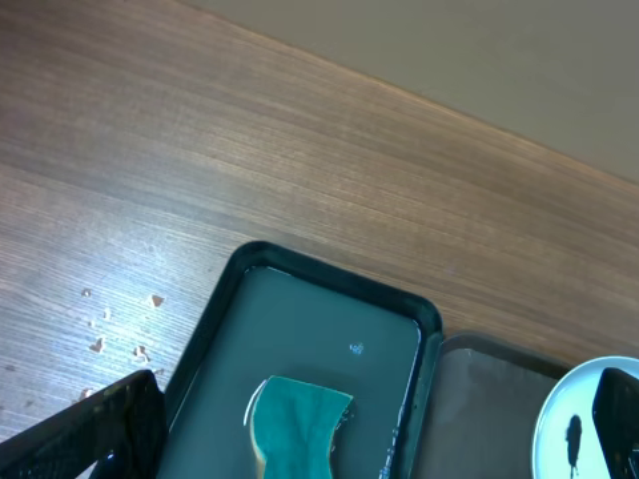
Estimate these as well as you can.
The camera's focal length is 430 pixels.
**Question:** Someone directly in front of the camera, looking back at it, wants to face the plate at column 570, row 398. Should they turn right or left?
**Answer:** left

**Question:** Is the gripper's left side, from the camera's view, the side facing the green sponge at column 297, row 407?
**Answer:** yes

